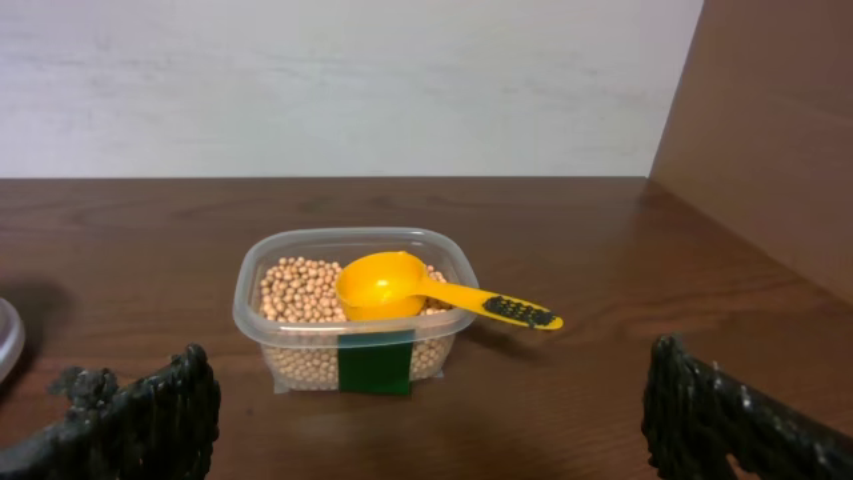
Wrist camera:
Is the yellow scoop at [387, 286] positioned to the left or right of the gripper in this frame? left
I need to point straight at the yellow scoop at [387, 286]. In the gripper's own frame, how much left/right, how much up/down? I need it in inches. 1 to the left / 3 down
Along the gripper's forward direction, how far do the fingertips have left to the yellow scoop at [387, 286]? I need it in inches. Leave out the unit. 7
